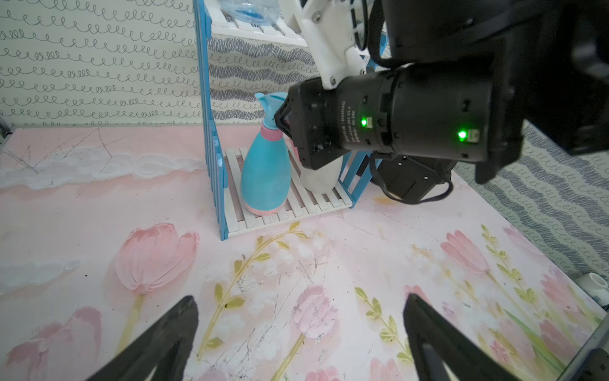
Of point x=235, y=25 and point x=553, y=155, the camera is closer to point x=235, y=25.
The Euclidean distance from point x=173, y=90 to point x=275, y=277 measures 19 inches.
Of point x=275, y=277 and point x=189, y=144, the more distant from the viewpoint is point x=189, y=144.
